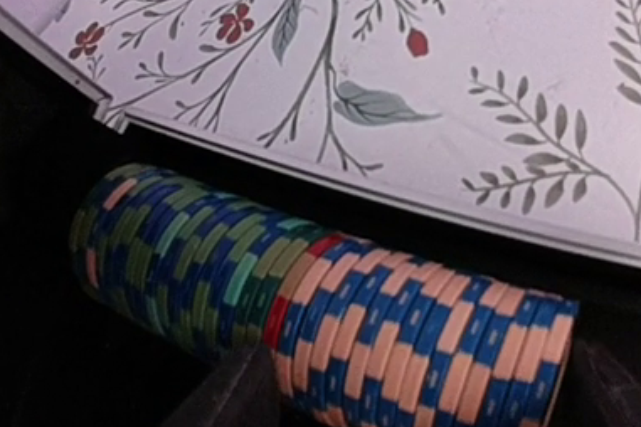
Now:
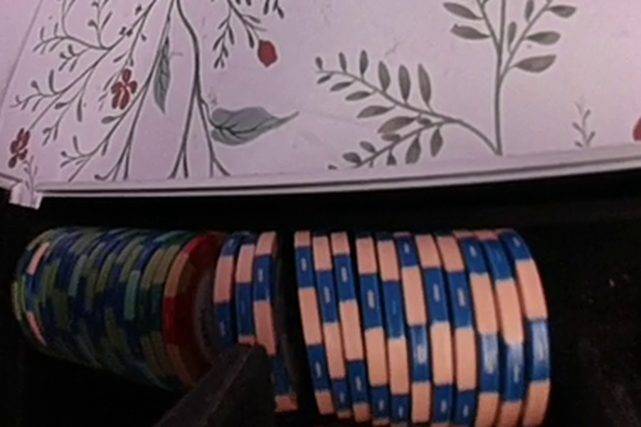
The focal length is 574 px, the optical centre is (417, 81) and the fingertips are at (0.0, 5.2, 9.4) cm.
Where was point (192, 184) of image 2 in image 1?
[313, 165]
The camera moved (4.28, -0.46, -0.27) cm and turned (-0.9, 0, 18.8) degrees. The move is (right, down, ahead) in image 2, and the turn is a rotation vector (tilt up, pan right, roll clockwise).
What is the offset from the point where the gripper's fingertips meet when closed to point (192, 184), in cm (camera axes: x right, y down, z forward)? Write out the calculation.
Same point in image 1: (313, 165)
Lens distortion: too large to triangulate
Depth by eye ≈ 15.9 cm
Right of the camera ≈ -6.6 cm
Down from the camera ≈ 3.0 cm
From the fingertips = (right, down, depth) - fingertips = (-6.6, 3.0, 15.9) - (0.0, 5.2, 9.4) = (-6.6, -2.2, 6.5) cm
Between the fingers? no
